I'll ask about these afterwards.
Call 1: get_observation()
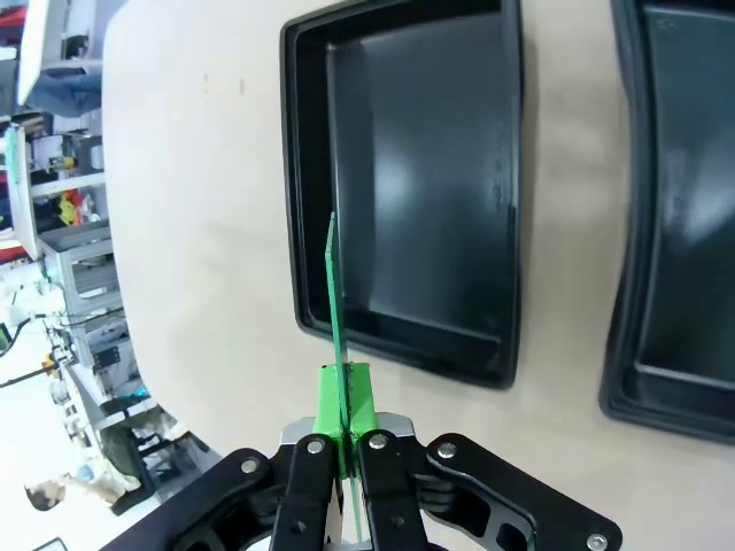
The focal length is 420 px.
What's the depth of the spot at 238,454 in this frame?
about 9.8 centimeters
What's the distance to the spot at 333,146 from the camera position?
about 23.8 centimeters
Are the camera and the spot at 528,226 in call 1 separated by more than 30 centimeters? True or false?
false
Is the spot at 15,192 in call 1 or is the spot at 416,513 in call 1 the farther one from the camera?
the spot at 15,192 in call 1
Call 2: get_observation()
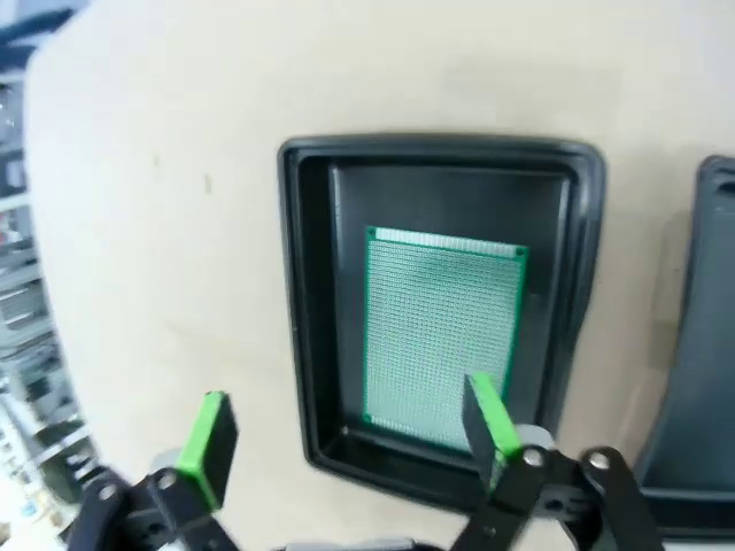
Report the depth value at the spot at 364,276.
about 21.4 centimeters
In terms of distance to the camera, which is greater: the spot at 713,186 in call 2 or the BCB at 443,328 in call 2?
the BCB at 443,328 in call 2
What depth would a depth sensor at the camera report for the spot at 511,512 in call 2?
about 7.5 centimeters
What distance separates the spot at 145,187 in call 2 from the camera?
about 27.7 centimeters
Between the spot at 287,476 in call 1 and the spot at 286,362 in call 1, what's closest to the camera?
the spot at 287,476 in call 1
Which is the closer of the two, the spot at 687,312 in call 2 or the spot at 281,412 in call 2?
the spot at 687,312 in call 2
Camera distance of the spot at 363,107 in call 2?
about 18.9 centimeters
